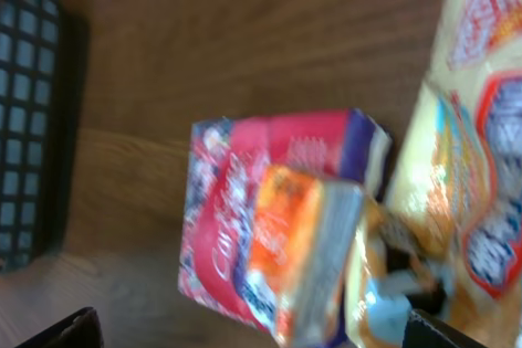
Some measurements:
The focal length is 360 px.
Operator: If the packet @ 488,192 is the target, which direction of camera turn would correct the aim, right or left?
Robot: Right
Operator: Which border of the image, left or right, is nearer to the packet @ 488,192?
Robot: Right
